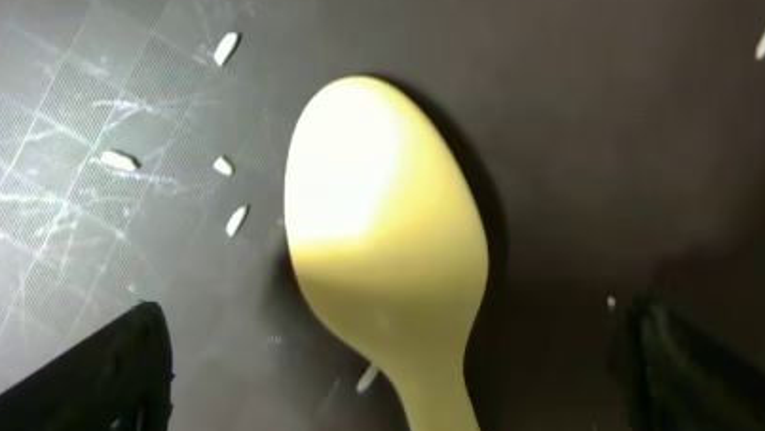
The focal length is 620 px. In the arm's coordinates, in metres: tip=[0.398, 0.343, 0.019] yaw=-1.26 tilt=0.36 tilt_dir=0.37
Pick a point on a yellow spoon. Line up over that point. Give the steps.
Yellow spoon: pixel (386, 238)
Spot straight below the gripper: (384, 314)
Offset right in the picture ~ 0.000 m
Offset up in the picture ~ 0.015 m
Picture right, in the arm's axes = (cos(yaw), sin(yaw)) = (cos(-1.26), sin(-1.26)) = (0.306, -0.952)
Picture up, in the arm's axes = (-sin(yaw), cos(yaw)) = (0.952, 0.306)
Move = offset right * picture right + offset up * picture up = 0.000 * (0.306, -0.952) + 0.015 * (0.952, 0.306) = (0.014, 0.005) m
Target = tip + move = (0.398, 0.343) + (0.014, 0.005) = (0.412, 0.348) m
Length of the move = sqrt(0.014**2 + 0.005**2) = 0.015 m
Lined up before moving (within 0.02 m)? 0.015 < 0.02, so yes
